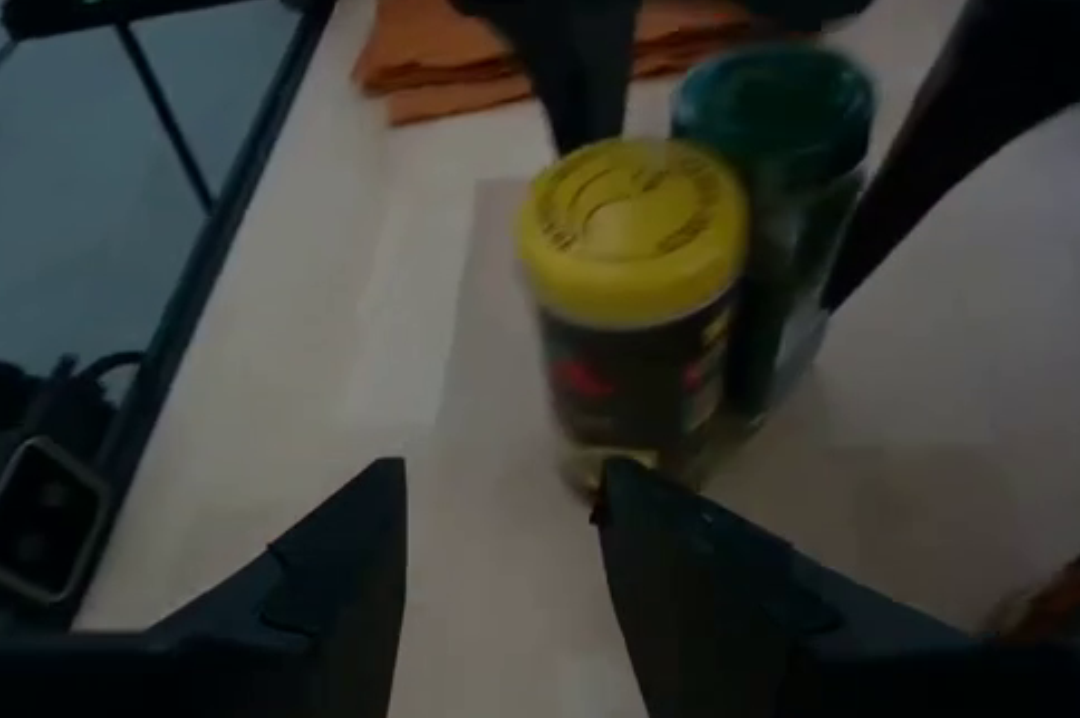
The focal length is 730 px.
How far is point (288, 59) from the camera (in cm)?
45.6
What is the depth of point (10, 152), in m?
2.040
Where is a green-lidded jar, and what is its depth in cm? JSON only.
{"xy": [773, 103], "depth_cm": 16.6}
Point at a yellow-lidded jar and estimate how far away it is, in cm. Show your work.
Location: (634, 208)
Opposite edges: (539, 325), (733, 293)
Size in pixels = sqrt((733 - 539)**2 + (325 - 293)**2) = 197 px
Actual size ~ 4.2 cm
Distance = focal length * actual size / size in pixels = 730 * 4.2 / 197 = 15.6 cm
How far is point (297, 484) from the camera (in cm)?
25.9
